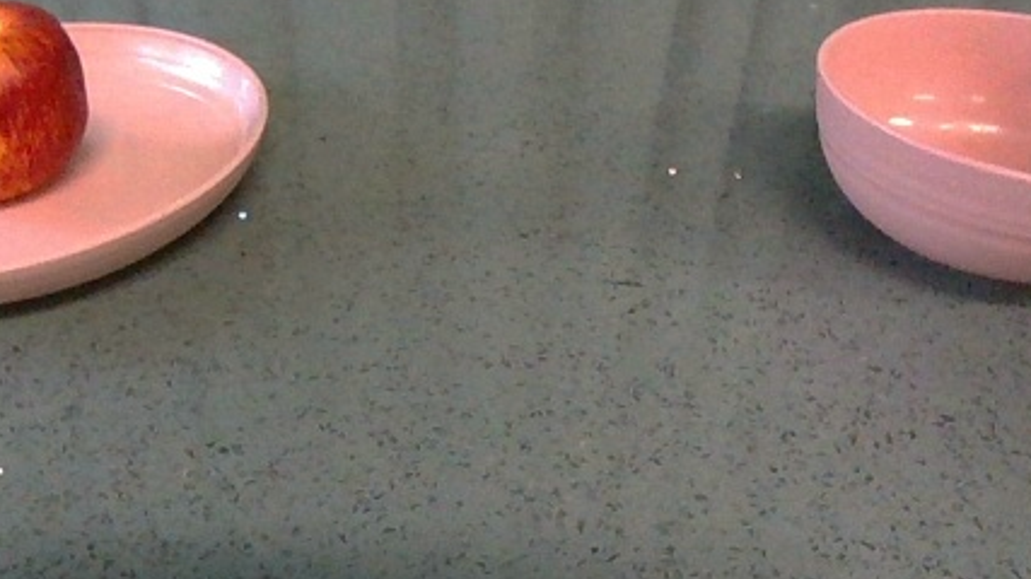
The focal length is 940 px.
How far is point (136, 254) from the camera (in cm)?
31.4
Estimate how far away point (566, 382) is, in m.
0.277
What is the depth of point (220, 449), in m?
0.256
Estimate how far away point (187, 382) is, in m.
0.278
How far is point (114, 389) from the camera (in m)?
0.276
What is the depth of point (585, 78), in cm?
45.7
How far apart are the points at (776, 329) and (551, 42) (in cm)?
23.8
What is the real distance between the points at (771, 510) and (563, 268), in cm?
11.1
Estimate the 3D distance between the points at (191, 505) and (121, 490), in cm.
2.0
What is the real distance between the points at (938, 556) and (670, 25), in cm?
34.8
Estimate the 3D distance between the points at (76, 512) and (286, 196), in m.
0.156
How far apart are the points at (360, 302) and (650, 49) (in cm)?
25.1
